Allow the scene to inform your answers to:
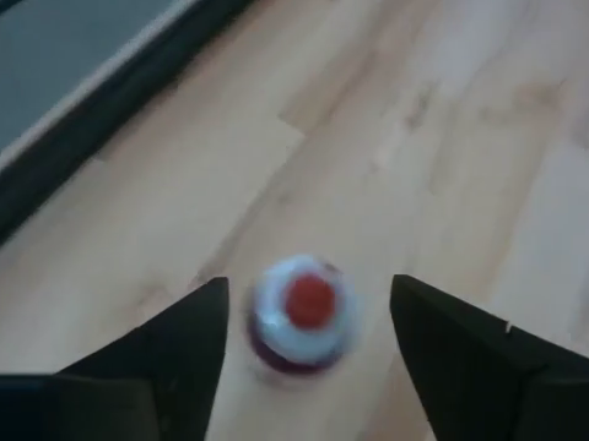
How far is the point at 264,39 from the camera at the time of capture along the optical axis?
28.3 cm

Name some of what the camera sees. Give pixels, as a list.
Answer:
- small red bottle [301, 316]

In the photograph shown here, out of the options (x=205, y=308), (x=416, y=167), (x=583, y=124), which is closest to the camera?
(x=205, y=308)

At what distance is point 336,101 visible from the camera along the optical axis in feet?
0.86

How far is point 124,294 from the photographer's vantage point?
19.7cm

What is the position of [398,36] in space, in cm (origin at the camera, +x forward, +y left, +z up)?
(29.4, -7.6, 13.5)

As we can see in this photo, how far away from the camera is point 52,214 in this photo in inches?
8.37

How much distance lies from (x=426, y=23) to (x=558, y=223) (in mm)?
173

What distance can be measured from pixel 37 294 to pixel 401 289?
183mm

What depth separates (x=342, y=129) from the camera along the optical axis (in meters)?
0.25

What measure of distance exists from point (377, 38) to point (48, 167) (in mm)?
234

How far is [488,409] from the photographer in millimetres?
67

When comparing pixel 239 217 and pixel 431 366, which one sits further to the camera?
pixel 239 217

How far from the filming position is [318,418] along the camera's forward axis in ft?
0.59

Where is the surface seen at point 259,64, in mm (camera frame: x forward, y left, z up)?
(272, 24, 107)

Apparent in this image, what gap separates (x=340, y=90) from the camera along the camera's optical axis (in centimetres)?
26.7

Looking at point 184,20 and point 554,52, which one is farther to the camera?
point 554,52

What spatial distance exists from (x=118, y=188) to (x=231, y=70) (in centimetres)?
11.1
